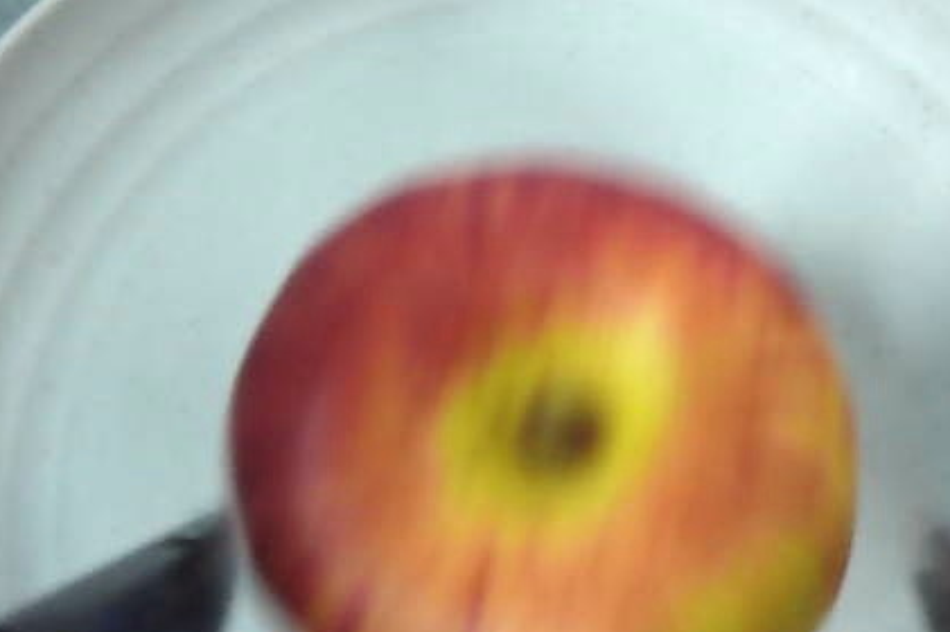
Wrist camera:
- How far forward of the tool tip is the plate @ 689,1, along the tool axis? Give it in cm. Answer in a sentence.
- Depth-wise, along the approach, the plate @ 689,1 lies in front of the fingers by 6.3cm.
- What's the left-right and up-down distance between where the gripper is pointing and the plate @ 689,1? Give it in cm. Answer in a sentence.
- To aim the arm at the plate @ 689,1, jog it 1.8cm to the right and 6.3cm up.
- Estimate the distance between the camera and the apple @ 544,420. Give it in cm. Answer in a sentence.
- From the viewpoint of this photo, the apple @ 544,420 is 9.4cm away.
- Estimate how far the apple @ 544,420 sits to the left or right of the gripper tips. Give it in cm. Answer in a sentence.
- With respect to the gripper tips, the lateral displacement of the apple @ 544,420 is 0.3cm to the left.
